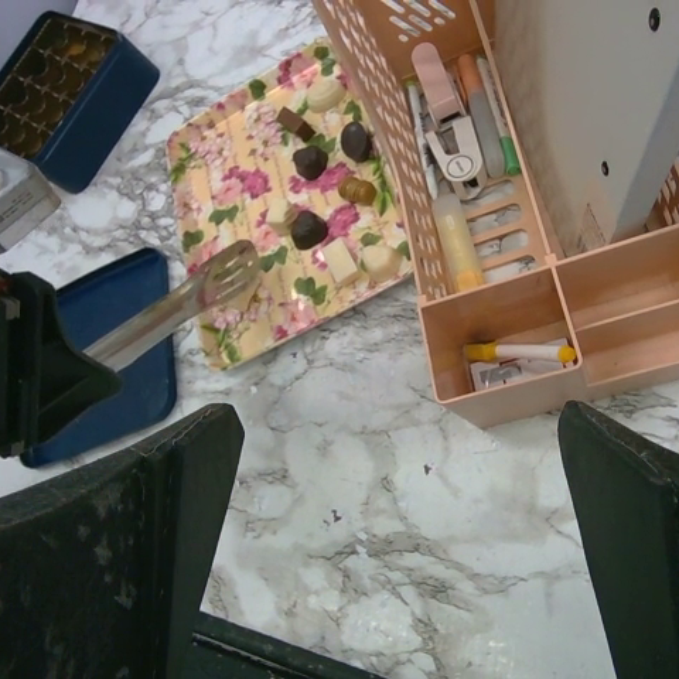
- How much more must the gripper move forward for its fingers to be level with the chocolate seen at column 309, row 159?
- About 14.5 in, forward only.
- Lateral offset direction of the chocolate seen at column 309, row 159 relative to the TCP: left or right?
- That's left.
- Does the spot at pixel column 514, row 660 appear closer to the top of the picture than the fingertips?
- No.
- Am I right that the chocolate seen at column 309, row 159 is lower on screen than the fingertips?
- No.
